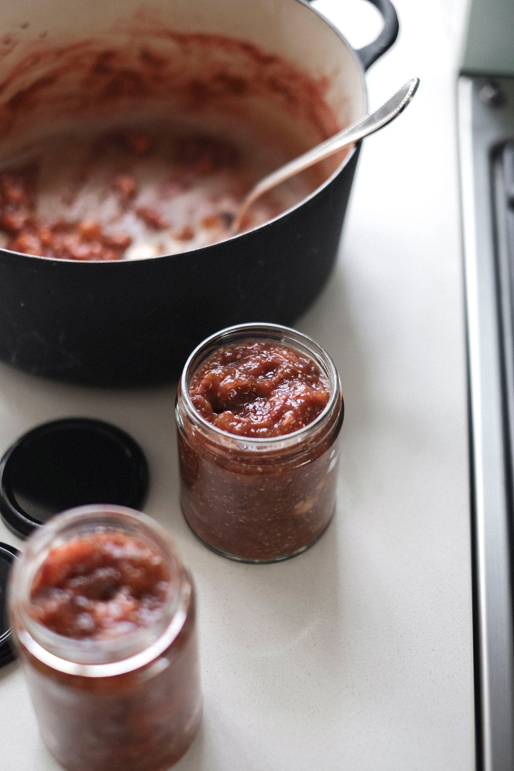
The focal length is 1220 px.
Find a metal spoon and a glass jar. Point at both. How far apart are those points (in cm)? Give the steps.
Metal spoon: pixel (330, 147), depth ≈ 62.2 cm
Glass jar: pixel (258, 470), depth ≈ 52.6 cm
Difference in the image plane ≈ 16.3 cm
Depth difference = 62.2 - 52.6 = 9.6 cm
Straight-line distance = √(difference in the image plane² + depth difference²) = √(16.3² + 9.6²) = 18.9 cm
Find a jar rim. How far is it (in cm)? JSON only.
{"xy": [94, 649], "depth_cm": 43.8}
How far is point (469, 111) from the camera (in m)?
0.80
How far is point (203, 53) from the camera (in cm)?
74.2
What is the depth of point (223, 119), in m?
0.78
